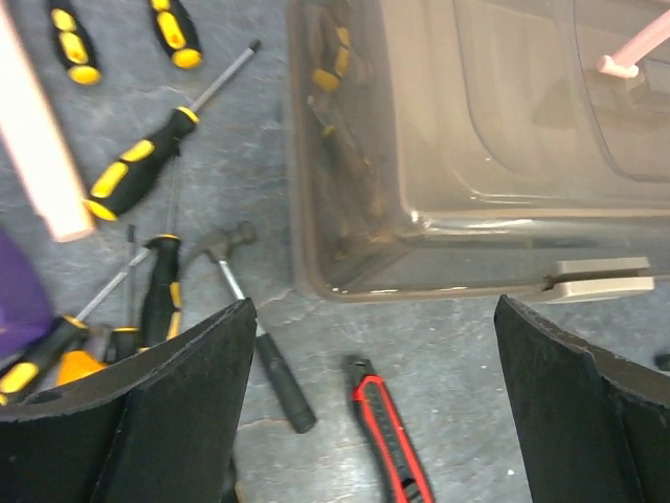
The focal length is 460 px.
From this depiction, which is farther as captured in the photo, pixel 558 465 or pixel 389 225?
pixel 389 225

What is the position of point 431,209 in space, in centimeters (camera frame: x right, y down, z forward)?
(4.1, -1.8, 18.6)

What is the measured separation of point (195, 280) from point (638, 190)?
30.0 cm

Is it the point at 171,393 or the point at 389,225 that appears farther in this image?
the point at 389,225

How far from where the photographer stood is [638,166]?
8.84 inches

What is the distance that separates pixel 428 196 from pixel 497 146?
0.047 meters

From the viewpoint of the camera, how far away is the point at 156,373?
0.291 ft

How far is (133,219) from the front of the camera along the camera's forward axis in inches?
13.83

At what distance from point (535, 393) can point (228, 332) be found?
0.263 ft

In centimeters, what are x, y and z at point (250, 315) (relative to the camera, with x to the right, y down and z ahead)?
(-2.6, 2.0, 14.4)

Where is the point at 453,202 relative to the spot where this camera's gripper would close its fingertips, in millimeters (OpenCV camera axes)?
(37, -40, 40)

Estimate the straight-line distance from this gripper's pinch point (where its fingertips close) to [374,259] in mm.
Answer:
78

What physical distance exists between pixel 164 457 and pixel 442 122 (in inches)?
6.55

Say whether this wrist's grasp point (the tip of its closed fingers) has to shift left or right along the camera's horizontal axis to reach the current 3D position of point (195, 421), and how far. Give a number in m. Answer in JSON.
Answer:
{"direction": "left", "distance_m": 0.044}

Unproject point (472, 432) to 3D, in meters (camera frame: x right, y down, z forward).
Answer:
(0.122, 0.160, 0.391)

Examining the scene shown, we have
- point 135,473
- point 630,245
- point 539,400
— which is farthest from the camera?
point 630,245

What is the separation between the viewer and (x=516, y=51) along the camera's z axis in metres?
0.224

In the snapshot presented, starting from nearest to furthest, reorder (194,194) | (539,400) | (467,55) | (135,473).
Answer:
1. (135,473)
2. (539,400)
3. (467,55)
4. (194,194)

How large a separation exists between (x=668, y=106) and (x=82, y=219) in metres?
0.373

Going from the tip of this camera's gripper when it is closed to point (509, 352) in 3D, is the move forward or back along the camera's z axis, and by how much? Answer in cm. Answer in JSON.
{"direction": "back", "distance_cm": 2.1}

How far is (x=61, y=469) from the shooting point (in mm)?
62

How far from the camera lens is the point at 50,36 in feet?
1.185

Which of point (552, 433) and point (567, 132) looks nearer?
point (552, 433)

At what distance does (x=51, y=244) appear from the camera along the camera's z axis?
334mm

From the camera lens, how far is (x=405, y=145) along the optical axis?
19.0cm

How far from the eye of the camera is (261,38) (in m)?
0.412

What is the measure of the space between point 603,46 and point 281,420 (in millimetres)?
329
